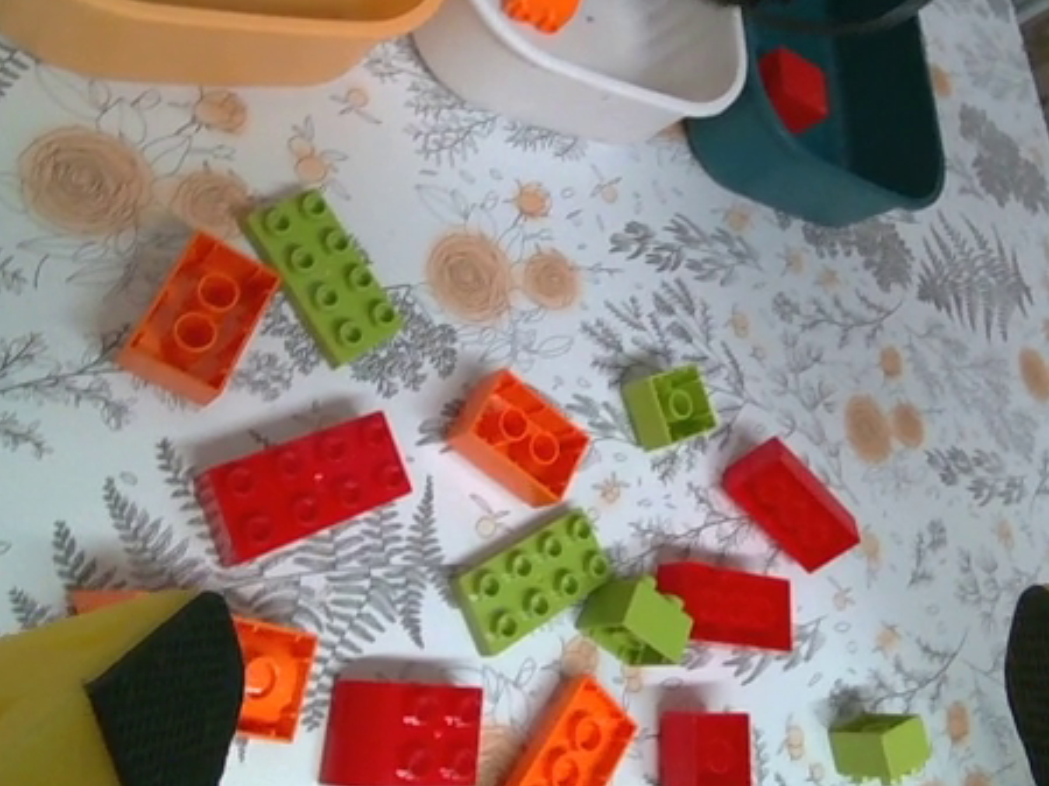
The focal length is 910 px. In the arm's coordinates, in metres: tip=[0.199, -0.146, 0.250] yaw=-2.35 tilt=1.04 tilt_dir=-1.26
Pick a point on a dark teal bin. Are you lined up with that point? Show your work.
Dark teal bin: pixel (842, 176)
Where the gripper would land if it went straight down: (122, 681)
Offset right in the image ≈ 0.276 m
Offset up in the image ≈ 0.239 m
Image right, in the arm's axes = (cos(yaw), sin(yaw)) = (cos(-2.35), sin(-2.35)) = (-0.703, -0.711)
Image up, in the arm's axes = (-sin(yaw), cos(yaw)) = (0.711, -0.703)
Move = offset right × image right + offset up × image up = 0.276 × (-0.703, -0.711) + 0.239 × (0.711, -0.703) = (-0.024, -0.364) m
New position = tip + move = (0.199, -0.146) + (-0.024, -0.364) = (0.175, -0.510) m
Length of the move = √((-0.024)² + (-0.364)²) = 0.365 m
Lined up (within 0.02 m)? 0.365 ≥ 0.02, so no
